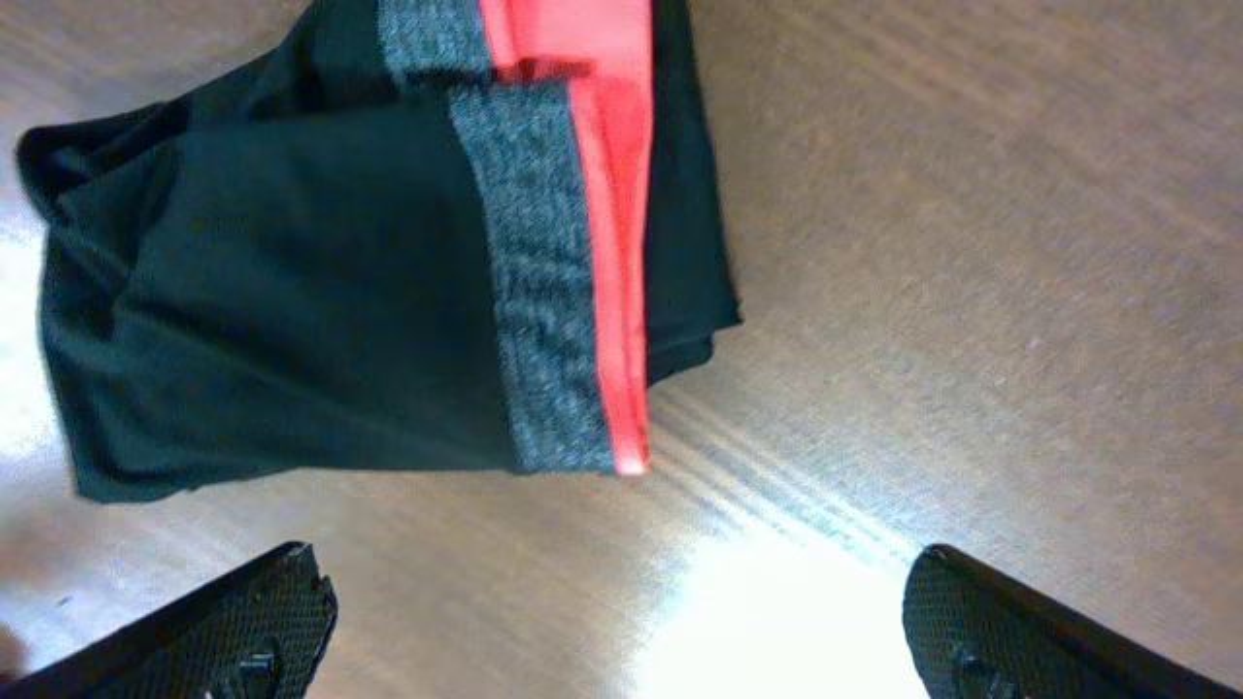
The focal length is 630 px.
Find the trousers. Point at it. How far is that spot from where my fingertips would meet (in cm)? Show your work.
Where the fingertips would meet: at (614, 578), depth ≈ 9.5 cm
Trousers: at (292, 332), depth ≈ 22.7 cm
Ahead = object depth − fingertip depth = 22.7 − 9.5 = 13.2 cm
Right of the fingertips ≈ -11.7 cm
Down from the fingertips ≈ -4.0 cm
Straight-line distance = √(ahead² + right² + down²) = √(13.2² + (-11.7)² + (-4.0)²) = 18.1 cm
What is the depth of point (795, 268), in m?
0.239
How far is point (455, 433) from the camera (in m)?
0.225
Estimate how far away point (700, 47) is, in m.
0.228
